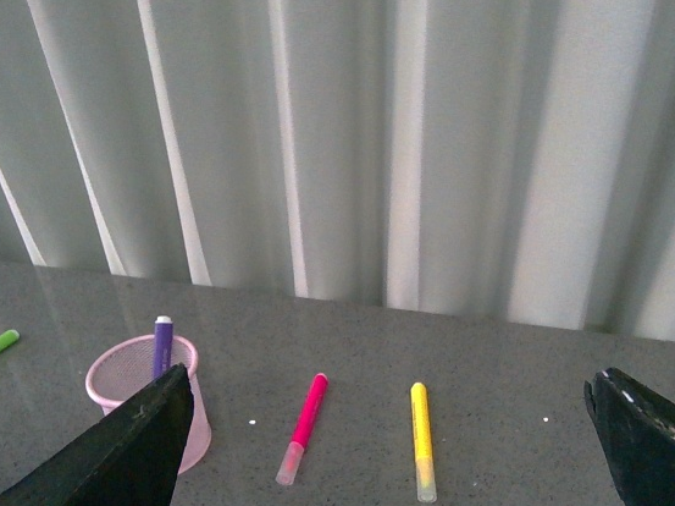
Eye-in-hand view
Identify the one closer to the camera: the point at (0, 73) or the point at (635, 396).
Answer: the point at (635, 396)
The point at (454, 326) vs the point at (202, 441): how much deeper into the scene is the first? A rough figure will do. Don't use digits.
Answer: eighteen centimetres
Distance of the point at (573, 359) from the lens? A rough figure will do. Don't use digits.
Answer: fifty-five centimetres
Quick one: depth of the point at (487, 135)? A rough figure will do. Don't use digits.
Answer: fifty-four centimetres
Find the distance between the point at (84, 143) and the camera. A rough figure will do. Don't use digits.
Answer: sixty-five centimetres
How far from the point at (573, 359) is the point at (487, 135)? A rough figure will do. Don't use digits.
Answer: twenty-seven centimetres
